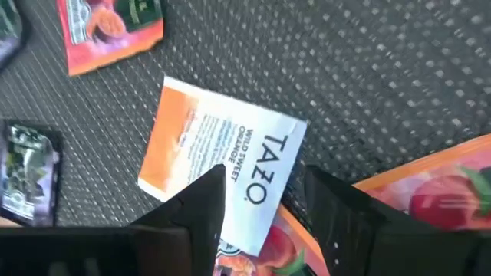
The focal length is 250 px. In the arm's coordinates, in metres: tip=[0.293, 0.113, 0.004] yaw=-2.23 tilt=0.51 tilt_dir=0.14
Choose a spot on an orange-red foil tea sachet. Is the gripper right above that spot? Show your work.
Orange-red foil tea sachet: pixel (113, 27)
Going straight down, the gripper lands at: (272, 178)
Error right in the image ≈ -0.100 m
Error up in the image ≈ 0.085 m
Image right, in the arm's axes = (cos(yaw), sin(yaw)) = (cos(-2.23), sin(-2.23)) = (-0.612, -0.790)
Image up, in the arm's axes = (-sin(yaw), cos(yaw)) = (0.790, -0.612)
Move = error right × image right + error up × image up = -0.100 × (-0.612, -0.790) + 0.085 × (0.790, -0.612) = (0.128, 0.027) m
Goal = tip + move = (0.293, 0.113) + (0.128, 0.027) = (0.421, 0.140) m
Distance to move = √(0.128² + 0.027²) = 0.131 m
Lined up (within 0.02 m)? 0.131 ≥ 0.02, so no
